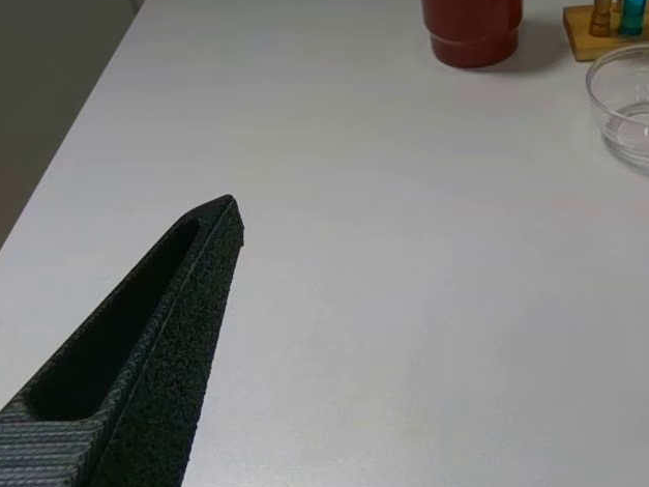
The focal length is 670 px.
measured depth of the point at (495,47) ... 492 mm
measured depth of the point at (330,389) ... 334 mm
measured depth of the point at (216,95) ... 534 mm
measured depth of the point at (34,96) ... 856 mm
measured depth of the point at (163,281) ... 103 mm
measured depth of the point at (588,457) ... 278 mm
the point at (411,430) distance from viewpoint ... 308 mm
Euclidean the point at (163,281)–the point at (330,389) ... 241 mm
